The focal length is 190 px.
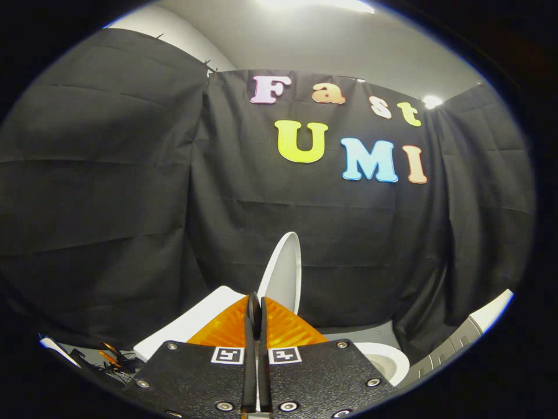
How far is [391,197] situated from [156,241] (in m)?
1.350

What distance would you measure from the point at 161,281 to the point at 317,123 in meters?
1.410

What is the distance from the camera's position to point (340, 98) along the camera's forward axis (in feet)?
3.791

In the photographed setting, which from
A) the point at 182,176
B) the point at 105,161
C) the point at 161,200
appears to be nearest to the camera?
the point at 105,161

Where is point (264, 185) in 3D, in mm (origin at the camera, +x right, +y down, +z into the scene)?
(-83, -155, 1082)

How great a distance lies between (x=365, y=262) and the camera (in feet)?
3.320

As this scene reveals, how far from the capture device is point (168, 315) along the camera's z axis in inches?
29.44

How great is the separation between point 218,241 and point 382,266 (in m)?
1.001

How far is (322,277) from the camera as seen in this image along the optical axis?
40.16 inches

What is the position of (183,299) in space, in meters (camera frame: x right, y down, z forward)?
(-0.546, 0.599, 0.890)

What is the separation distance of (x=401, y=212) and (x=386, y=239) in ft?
0.725

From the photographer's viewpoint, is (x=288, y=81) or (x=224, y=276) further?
(x=288, y=81)

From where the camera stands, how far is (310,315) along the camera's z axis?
1.007 meters

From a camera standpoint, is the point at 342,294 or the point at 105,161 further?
the point at 342,294

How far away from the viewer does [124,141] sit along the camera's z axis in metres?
0.598

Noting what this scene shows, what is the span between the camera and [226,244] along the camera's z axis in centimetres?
103.8

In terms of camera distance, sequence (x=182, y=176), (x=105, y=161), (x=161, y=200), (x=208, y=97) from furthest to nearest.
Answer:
1. (x=208, y=97)
2. (x=182, y=176)
3. (x=161, y=200)
4. (x=105, y=161)

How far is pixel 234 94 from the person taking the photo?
1111 mm

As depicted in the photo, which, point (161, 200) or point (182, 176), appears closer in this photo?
point (161, 200)

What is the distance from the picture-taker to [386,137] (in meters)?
1.089

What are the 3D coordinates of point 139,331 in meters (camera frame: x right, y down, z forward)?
(-0.668, 0.691, 0.547)

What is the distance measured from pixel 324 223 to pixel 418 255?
72.5 centimetres

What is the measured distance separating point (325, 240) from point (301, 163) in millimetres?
526
